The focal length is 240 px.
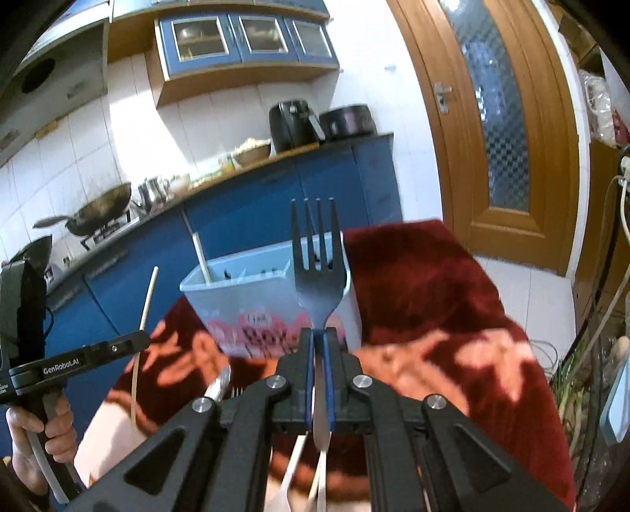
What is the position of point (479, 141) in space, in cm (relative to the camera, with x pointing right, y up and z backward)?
(85.7, 68.9, -90.9)

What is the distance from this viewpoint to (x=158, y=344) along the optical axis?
353 mm

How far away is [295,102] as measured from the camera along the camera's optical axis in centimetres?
99.9

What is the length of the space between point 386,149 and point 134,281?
4.651ft

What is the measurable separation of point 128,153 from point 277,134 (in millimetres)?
774

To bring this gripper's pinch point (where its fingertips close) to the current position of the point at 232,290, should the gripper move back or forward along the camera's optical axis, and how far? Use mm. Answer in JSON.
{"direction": "forward", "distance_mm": 96}

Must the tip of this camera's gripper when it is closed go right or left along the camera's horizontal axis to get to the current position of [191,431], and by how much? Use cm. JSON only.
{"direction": "left", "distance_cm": 3.6}

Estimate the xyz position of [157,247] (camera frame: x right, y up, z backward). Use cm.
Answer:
(-46.9, 7.8, -60.2)

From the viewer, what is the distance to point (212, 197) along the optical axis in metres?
0.69

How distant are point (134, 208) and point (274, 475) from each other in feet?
3.93

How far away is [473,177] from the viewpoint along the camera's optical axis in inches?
41.24

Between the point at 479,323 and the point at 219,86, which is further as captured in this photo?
the point at 219,86

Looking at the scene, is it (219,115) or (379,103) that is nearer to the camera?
(219,115)

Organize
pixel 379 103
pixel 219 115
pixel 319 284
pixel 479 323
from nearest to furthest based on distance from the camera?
pixel 319 284 → pixel 479 323 → pixel 219 115 → pixel 379 103

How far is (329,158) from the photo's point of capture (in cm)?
99.2

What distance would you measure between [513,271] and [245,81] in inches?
72.62

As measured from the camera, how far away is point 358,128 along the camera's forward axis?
3.831 ft

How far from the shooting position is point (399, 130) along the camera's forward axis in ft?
3.95

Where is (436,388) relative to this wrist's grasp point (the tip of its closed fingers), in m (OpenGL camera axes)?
(0.104, -0.064, -0.045)

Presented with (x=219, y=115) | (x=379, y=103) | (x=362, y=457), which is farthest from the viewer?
(x=379, y=103)

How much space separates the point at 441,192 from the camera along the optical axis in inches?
48.70

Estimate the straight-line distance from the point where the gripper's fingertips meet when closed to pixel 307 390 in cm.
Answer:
5.4

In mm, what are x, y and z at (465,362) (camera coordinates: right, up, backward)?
(139, -83, -183)

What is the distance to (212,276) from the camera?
11.81 inches

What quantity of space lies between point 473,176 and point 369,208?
64.2 cm

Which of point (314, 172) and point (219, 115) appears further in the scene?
point (219, 115)

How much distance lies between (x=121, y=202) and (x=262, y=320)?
80.7cm
